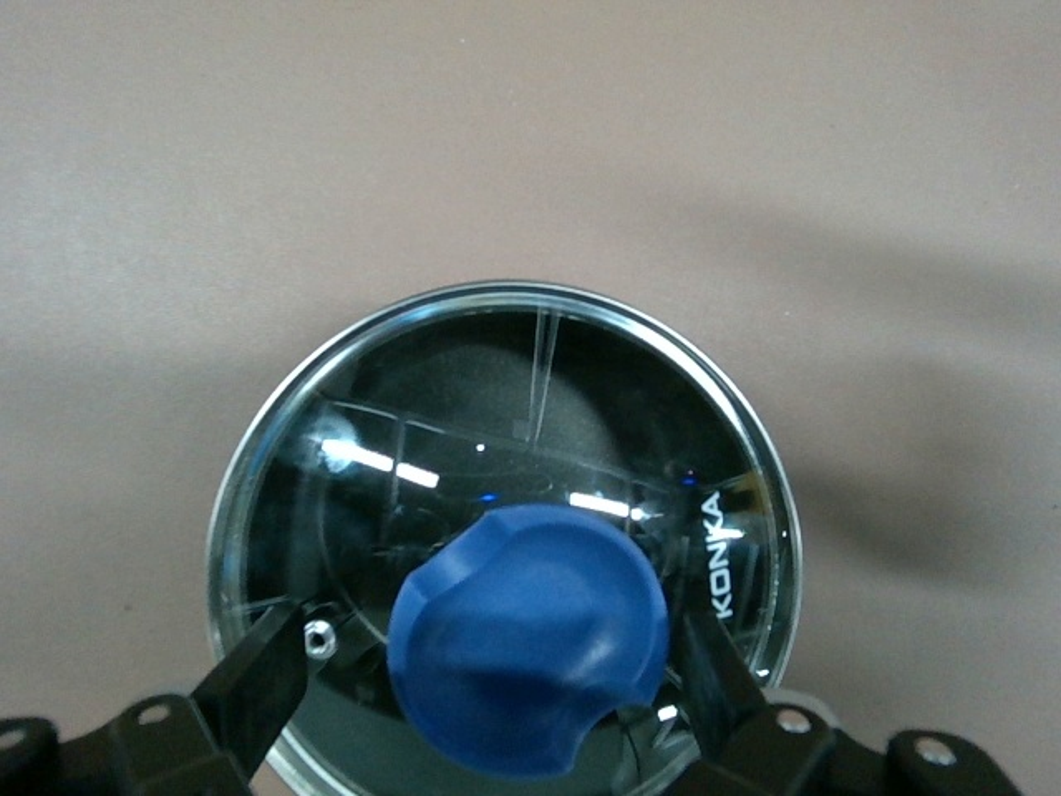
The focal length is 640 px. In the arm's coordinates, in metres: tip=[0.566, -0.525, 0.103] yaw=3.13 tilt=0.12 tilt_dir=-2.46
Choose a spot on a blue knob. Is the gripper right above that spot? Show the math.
Blue knob: pixel (528, 630)
Spot straight below the gripper: (495, 648)
Gap right in the picture ~ 0.007 m
Gap up in the picture ~ 0.014 m
Picture right, in the arm's axes = (cos(yaw), sin(yaw)) = (cos(3.13), sin(3.13)) = (-1.000, 0.012)
Picture up, in the arm's axes = (-sin(yaw), cos(yaw)) = (-0.012, -1.000)
Move = gap right * picture right + gap up * picture up = 0.007 * (-1.000, 0.012) + 0.014 * (-0.012, -1.000) = (-0.007, -0.014) m
New position = tip + move = (0.566, -0.525) + (-0.007, -0.014) = (0.559, -0.539) m
Length of the move = sqrt((-0.007)**2 + (-0.014)**2) = 0.016 m
Lined up (within 0.02 m)? 0.016 < 0.02, so yes
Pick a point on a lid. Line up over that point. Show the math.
Lid: pixel (484, 397)
Spot straight below the gripper: (495, 648)
Gap right in the picture ~ 0.000 m
Gap up in the picture ~ 0.064 m
Picture right, in the arm's axes = (cos(yaw), sin(yaw)) = (cos(3.13), sin(3.13)) = (-1.000, 0.012)
Picture up, in the arm's axes = (-sin(yaw), cos(yaw)) = (-0.012, -1.000)
Move = gap right * picture right + gap up * picture up = 0.000 * (-1.000, 0.012) + 0.064 * (-0.012, -1.000) = (-0.001, -0.064) m
New position = tip + move = (0.566, -0.525) + (-0.001, -0.064) = (0.565, -0.589) m
Length of the move = sqrt((-0.001)**2 + (-0.064)**2) = 0.064 m
Lined up before moving (within 0.02 m)? 0.064 >= 0.02, so no
